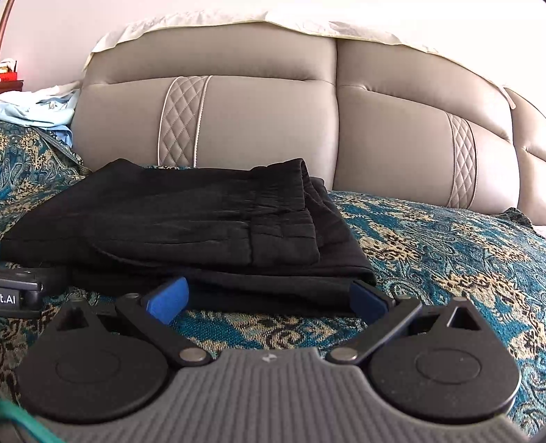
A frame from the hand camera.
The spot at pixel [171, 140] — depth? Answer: 48.4 centimetres
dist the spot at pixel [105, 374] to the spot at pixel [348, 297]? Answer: 13.7 centimetres
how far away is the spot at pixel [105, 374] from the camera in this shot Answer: 4.1 centimetres
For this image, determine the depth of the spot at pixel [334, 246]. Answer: 18.6 centimetres
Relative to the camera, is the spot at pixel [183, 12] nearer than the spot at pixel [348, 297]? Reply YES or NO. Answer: NO
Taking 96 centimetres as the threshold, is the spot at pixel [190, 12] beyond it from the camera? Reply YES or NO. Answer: NO
